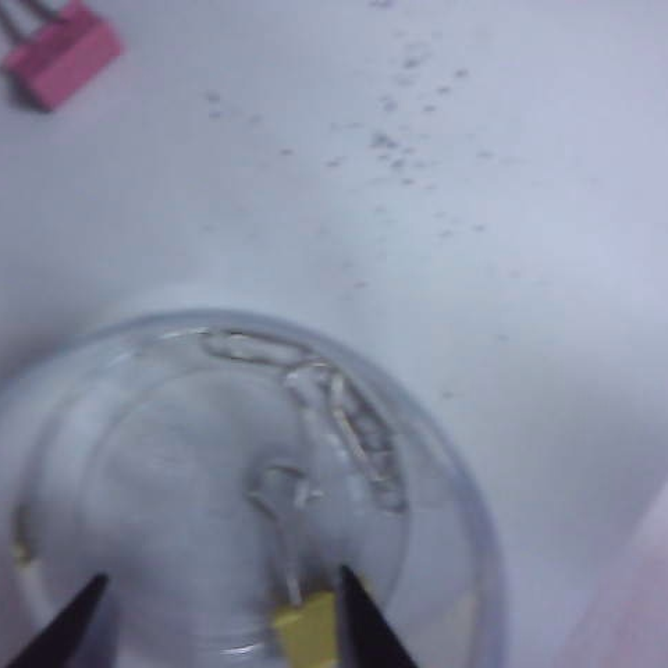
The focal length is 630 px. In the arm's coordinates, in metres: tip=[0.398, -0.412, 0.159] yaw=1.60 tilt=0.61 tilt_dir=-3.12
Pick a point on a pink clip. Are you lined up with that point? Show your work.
Pink clip: pixel (73, 45)
Spot straight below the gripper: (249, 508)
Error right in the picture ≈ -0.047 m
Error up in the picture ≈ 0.114 m
Picture right, in the arm's axes = (cos(yaw), sin(yaw)) = (cos(1.60), sin(1.60)) = (-0.029, 1.000)
Picture up, in the arm's axes = (-sin(yaw), cos(yaw)) = (-1.000, -0.029)
Move = error right × picture right + error up × picture up = -0.047 × (-0.029, 1.000) + 0.114 × (-1.000, -0.029) = (-0.113, -0.050) m
Target = tip + move = (0.398, -0.412) + (-0.113, -0.050) = (0.285, -0.462) m
Distance to move = √((-0.113)² + (-0.050)²) = 0.124 m
Lined up (within 0.02 m)? 0.124 ≥ 0.02, so no
